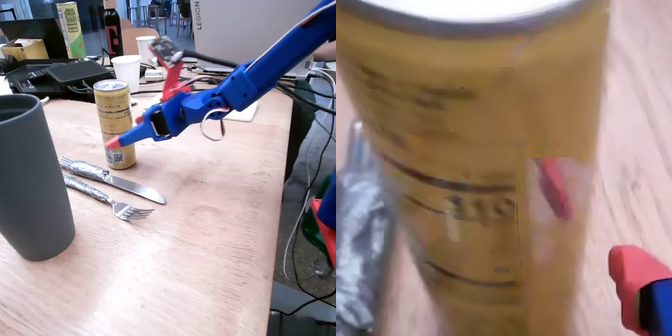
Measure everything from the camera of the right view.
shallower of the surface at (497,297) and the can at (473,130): the can at (473,130)
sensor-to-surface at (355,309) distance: 208 millimeters
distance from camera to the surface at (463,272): 140 millimeters
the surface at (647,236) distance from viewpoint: 235 millimeters
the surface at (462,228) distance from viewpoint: 125 millimeters
